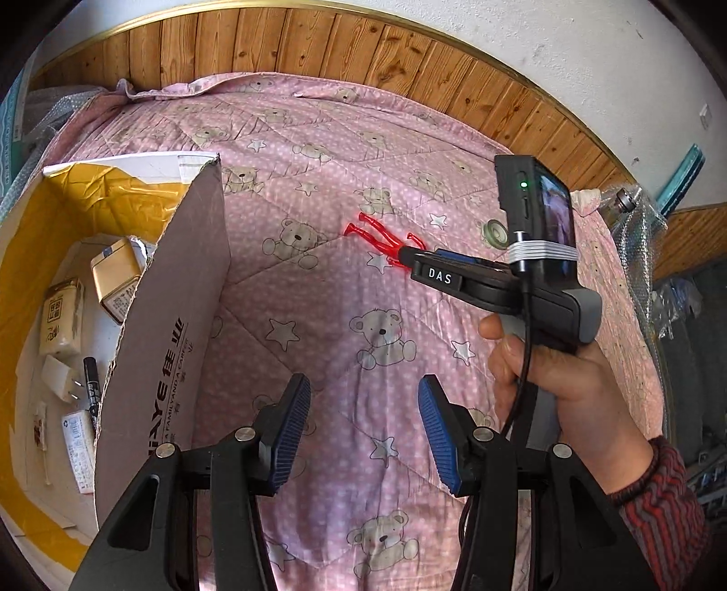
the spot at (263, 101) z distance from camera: 38.9 cm
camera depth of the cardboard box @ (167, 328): 12.3 cm
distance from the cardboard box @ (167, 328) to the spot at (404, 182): 36.6 cm
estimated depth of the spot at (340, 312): 25.5 cm
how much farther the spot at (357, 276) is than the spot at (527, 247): 14.3 cm
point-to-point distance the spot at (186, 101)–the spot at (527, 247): 61.2 cm
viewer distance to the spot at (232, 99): 37.2 cm
